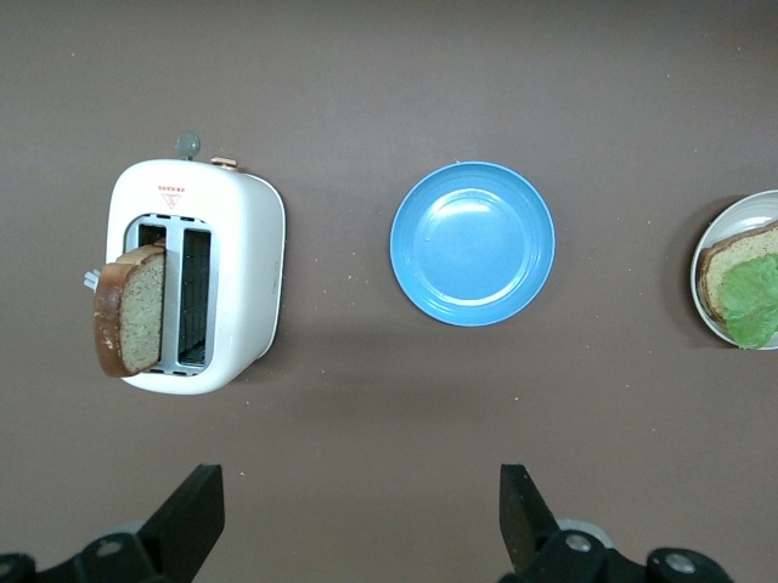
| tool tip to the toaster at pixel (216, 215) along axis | 0.27 m |
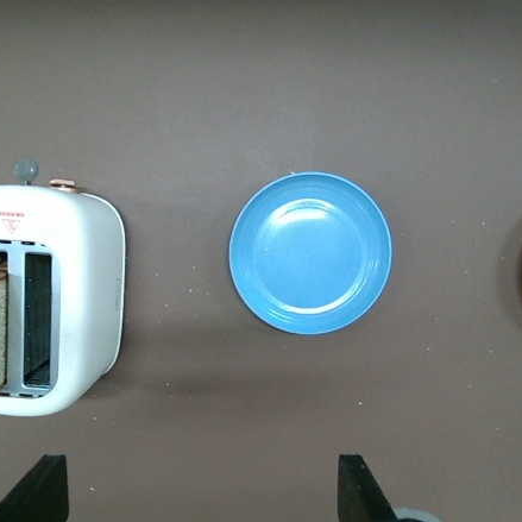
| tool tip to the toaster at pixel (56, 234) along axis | 0.27 m |
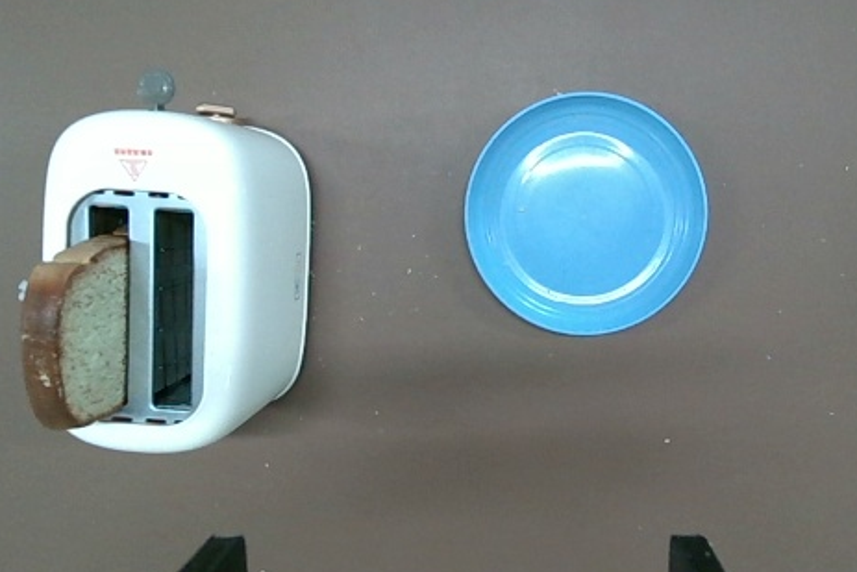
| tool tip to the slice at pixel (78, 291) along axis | 0.24 m |
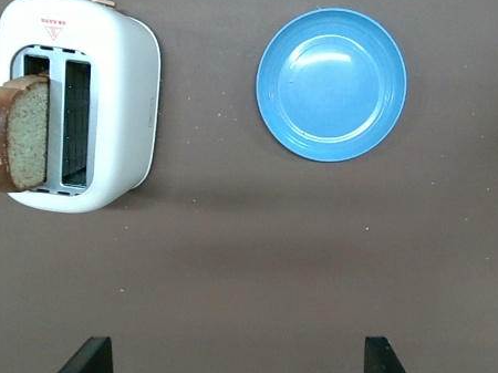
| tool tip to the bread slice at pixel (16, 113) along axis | 0.22 m |
